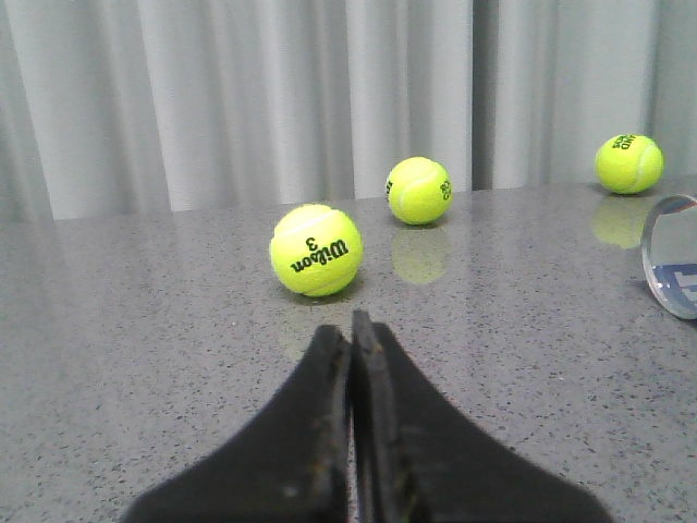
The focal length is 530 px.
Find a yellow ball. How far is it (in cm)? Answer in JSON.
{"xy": [316, 247], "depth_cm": 36.8}
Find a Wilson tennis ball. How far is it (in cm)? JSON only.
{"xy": [417, 187], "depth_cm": 51.9}
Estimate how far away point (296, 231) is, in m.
0.375
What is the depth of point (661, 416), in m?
0.251
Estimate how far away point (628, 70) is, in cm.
63.5
